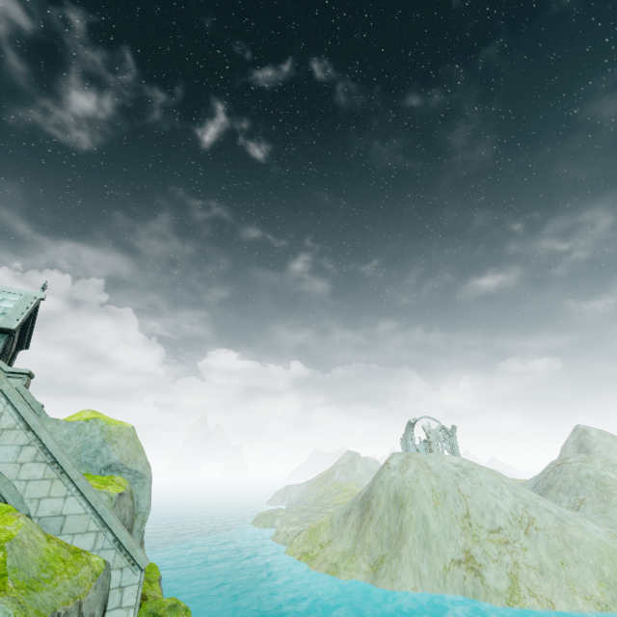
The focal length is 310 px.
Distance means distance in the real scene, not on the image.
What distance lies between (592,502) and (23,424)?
122ft

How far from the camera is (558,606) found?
17969 mm

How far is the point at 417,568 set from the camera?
2173 cm

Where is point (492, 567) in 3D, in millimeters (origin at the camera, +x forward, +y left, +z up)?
(20484, -12195, -17188)

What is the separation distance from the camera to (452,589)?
2055 cm

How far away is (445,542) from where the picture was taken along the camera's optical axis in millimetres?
22391

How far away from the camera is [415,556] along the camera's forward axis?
22.2 meters

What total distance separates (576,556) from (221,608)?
26345 millimetres

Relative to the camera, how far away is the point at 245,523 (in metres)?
68.9

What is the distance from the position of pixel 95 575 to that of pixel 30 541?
1.57 metres

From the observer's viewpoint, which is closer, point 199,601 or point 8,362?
point 8,362

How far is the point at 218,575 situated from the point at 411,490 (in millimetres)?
24395

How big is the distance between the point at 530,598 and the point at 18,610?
2603cm

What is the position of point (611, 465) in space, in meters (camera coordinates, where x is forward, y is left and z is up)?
(27.31, -26.84, -13.87)

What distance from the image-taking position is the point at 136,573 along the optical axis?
24.7 ft

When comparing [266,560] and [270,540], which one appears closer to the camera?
[266,560]

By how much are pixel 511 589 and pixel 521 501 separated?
20.0 ft

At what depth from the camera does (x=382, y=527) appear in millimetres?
25188

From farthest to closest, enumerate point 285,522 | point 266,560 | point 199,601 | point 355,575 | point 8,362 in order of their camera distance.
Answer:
point 285,522
point 266,560
point 199,601
point 355,575
point 8,362

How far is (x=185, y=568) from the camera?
36156 millimetres

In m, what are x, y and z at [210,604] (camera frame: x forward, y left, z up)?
(25.89, 8.21, -24.88)

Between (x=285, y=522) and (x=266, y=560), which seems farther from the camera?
(x=285, y=522)

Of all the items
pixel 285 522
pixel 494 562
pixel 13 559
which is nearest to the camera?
pixel 13 559
